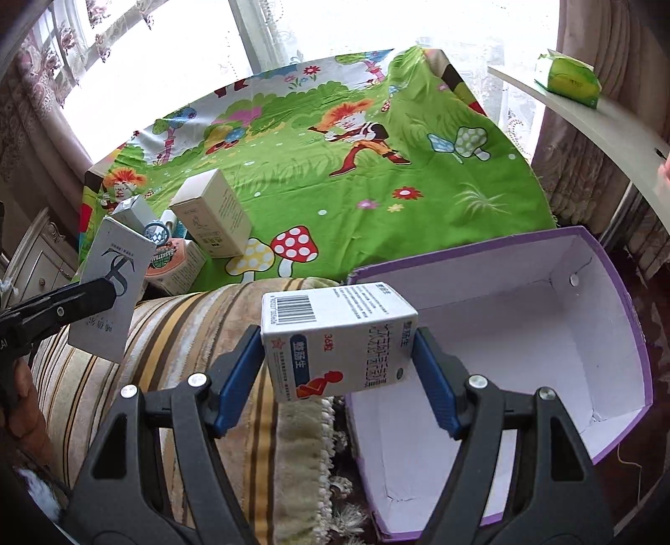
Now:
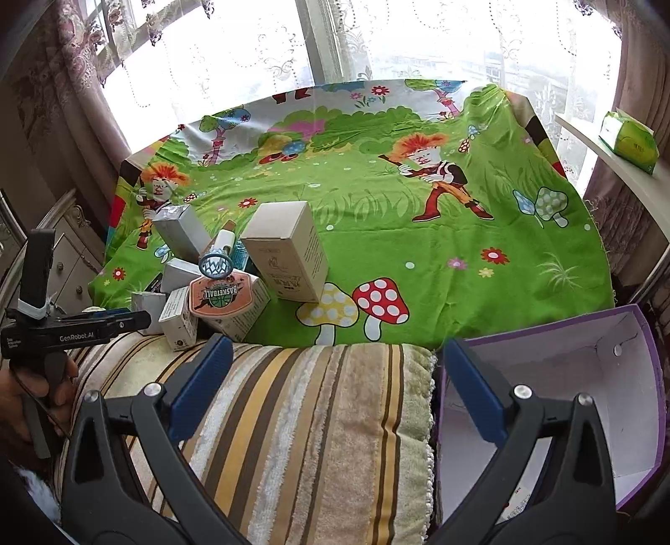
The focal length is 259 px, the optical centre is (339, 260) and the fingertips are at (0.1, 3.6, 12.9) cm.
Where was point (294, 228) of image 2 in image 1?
[206, 189]
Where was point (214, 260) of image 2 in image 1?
[154, 230]
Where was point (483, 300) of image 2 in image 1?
[390, 232]
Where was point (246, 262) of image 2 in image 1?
[185, 233]
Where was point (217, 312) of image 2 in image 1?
[157, 272]
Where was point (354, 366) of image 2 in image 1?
[250, 291]
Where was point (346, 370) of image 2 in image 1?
[243, 294]
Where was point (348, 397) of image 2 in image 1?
[238, 313]
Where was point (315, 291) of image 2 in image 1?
[237, 245]
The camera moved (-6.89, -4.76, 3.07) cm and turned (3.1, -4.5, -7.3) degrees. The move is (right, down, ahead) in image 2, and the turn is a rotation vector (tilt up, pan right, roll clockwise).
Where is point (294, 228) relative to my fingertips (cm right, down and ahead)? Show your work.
Same point in image 1: (206, 189)
Lens distortion: too large to triangulate
Depth ≈ 20.8 cm
Right of the camera = (x - centre x) * depth / focal length = (294 - 339) * 20.8 / 259 = -3.6 cm
Down from the camera = (y - centre y) * depth / focal length = (228 - 260) * 20.8 / 259 = -2.6 cm
Offset = (right, down, depth) - fingertips = (-3.6, -2.6, 20.8) - (0.1, 3.6, 12.9) = (-3.7, -6.2, 7.9) cm
Would the fingertips close on that exact spot? no
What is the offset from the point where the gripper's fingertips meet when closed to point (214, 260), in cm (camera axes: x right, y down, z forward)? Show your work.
Same point in image 1: (154, 230)
Lens distortion: too large to triangulate
Depth ≈ 23.6 cm
Right of the camera ≈ -12.4 cm
Down from the camera ≈ 0.0 cm
Offset = (right, down, depth) - fingertips = (-12.4, 0.0, 23.6) - (0.1, 3.6, 12.9) = (-12.5, -3.6, 10.7) cm
Would the fingertips close on that exact spot? no
